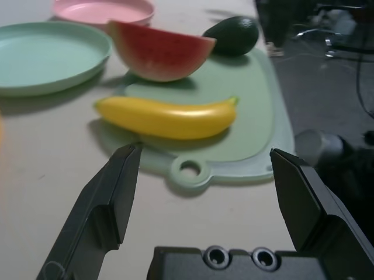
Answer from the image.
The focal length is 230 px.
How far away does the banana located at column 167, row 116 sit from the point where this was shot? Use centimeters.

21.0 cm, roughly.

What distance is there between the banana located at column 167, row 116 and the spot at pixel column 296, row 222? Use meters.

0.143 m

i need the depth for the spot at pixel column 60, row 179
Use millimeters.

Approximately 201 mm.

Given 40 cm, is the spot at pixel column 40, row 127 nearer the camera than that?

yes

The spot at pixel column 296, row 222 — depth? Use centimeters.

Close to 9.5 cm.

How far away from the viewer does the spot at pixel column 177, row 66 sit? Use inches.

Somewhere near 10.8 in.

